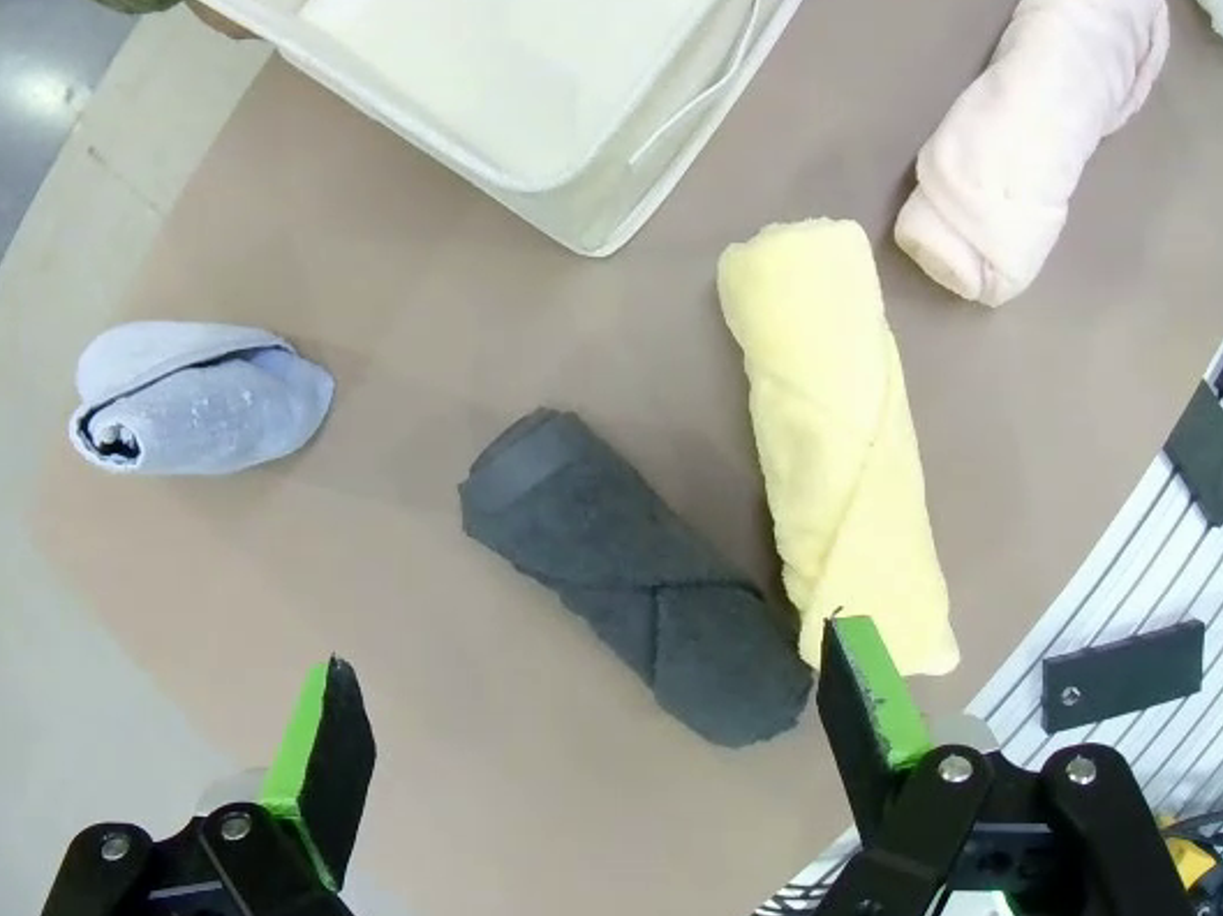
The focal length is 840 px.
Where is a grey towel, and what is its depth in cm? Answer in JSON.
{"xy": [558, 503], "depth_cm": 39.5}
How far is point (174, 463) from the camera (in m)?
0.372
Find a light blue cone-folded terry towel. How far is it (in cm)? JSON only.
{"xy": [183, 399], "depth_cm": 37.6}
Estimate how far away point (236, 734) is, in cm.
54.7
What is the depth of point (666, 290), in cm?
45.6
